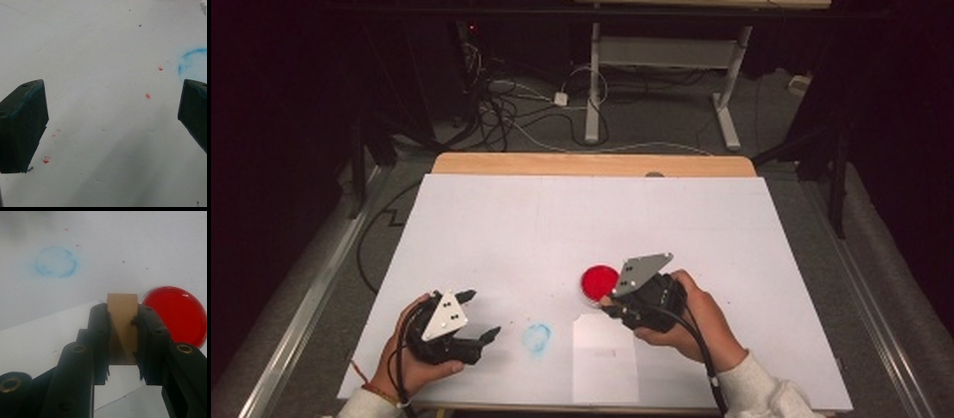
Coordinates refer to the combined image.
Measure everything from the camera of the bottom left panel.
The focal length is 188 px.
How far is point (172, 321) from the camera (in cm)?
20.0
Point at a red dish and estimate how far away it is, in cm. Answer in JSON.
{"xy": [177, 317], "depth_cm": 20.3}
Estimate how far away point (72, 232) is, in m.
0.243
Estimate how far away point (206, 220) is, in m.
0.282
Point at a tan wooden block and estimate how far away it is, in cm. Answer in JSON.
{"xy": [122, 321], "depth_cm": 9.5}
